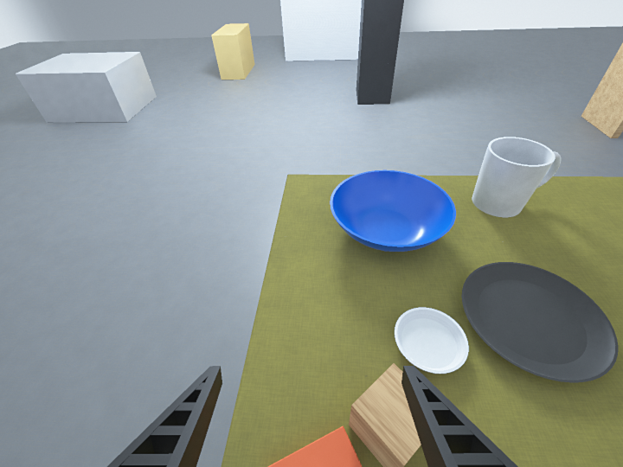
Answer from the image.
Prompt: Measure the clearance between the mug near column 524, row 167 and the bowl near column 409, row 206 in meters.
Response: 0.059 m

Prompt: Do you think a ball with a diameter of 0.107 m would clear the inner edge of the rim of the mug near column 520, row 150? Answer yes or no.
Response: No

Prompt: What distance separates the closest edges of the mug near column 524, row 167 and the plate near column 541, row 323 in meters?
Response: 0.094 m

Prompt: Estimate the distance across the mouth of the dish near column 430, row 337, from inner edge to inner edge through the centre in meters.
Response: 0.061 m

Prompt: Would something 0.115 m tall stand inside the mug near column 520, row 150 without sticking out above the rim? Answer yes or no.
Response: No

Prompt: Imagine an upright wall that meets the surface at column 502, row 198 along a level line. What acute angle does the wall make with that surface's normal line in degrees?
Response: 86°

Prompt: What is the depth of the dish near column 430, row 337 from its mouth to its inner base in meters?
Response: 0.008 m

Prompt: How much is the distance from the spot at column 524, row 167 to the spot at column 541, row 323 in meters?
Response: 0.178 m

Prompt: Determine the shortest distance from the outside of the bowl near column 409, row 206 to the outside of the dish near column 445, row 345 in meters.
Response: 0.064 m

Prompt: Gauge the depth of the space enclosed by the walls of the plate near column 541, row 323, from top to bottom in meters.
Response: 0.009 m

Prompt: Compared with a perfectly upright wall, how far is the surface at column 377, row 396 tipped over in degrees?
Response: 90°

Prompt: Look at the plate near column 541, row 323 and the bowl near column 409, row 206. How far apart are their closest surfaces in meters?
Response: 0.050 m

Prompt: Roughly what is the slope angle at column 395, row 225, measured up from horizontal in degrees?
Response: 0°

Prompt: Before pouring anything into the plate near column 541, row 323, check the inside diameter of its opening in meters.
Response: 0.128 m

